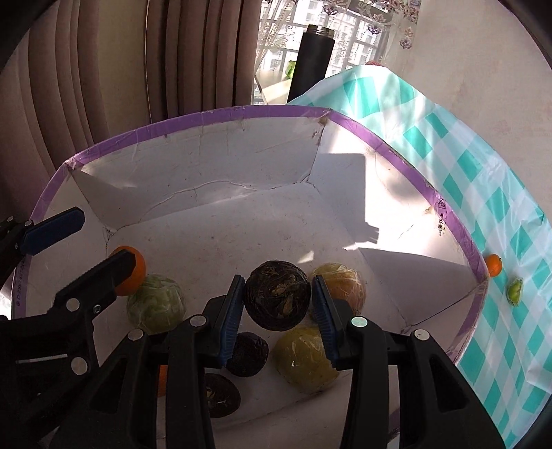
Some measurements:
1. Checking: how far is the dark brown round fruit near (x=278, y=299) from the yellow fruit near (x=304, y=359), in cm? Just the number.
7.8
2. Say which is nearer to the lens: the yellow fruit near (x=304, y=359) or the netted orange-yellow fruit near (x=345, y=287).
yellow fruit
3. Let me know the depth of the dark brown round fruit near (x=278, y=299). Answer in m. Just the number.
0.102
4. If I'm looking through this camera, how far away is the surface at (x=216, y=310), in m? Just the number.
0.088
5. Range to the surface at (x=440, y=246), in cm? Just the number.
14.9
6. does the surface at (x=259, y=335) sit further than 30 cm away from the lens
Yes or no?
No
